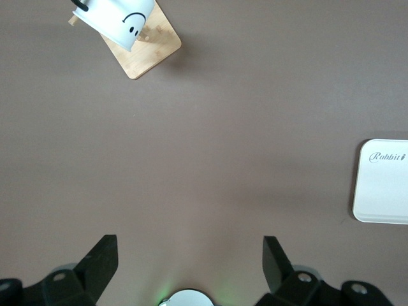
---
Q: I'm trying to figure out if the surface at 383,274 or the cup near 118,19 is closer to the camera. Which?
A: the cup near 118,19
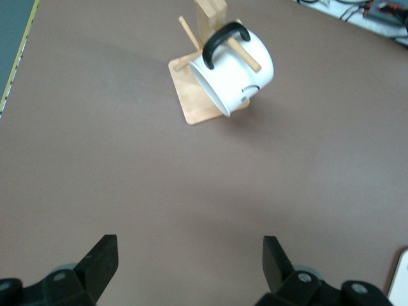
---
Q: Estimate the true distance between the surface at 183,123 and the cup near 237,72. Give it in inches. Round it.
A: about 12 inches
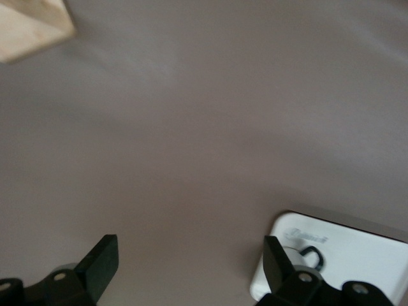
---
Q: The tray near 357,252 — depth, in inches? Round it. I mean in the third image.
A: about 20 inches
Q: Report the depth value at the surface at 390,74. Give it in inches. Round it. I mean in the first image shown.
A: about 24 inches
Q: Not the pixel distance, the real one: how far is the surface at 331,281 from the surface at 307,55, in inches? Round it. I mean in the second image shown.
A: about 22 inches
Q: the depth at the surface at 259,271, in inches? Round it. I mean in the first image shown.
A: about 28 inches
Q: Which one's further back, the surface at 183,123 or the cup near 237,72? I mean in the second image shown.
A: the surface at 183,123
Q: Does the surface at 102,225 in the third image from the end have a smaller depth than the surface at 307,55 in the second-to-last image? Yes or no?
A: no
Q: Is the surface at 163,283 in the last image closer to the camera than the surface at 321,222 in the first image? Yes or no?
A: yes
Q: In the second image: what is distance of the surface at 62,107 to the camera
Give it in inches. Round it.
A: about 24 inches
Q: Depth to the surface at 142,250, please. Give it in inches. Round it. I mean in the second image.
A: about 24 inches
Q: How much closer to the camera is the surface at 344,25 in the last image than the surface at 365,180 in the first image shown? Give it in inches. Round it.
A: 8 inches
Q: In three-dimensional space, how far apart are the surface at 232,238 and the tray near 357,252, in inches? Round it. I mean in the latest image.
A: about 10 inches
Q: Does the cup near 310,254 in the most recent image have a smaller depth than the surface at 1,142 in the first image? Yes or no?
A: yes
